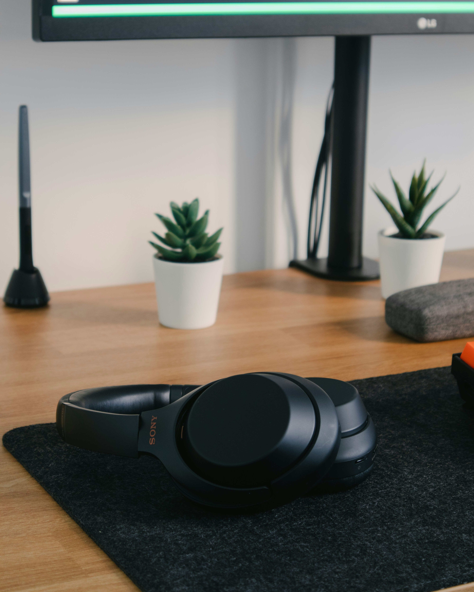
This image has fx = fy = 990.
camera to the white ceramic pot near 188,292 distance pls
35.9 inches
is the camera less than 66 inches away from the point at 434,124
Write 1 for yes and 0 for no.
1
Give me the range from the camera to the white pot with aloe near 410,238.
39.2 inches
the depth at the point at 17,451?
26.5 inches
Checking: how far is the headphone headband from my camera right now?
24.6 inches
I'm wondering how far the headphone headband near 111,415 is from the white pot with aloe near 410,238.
18.4 inches
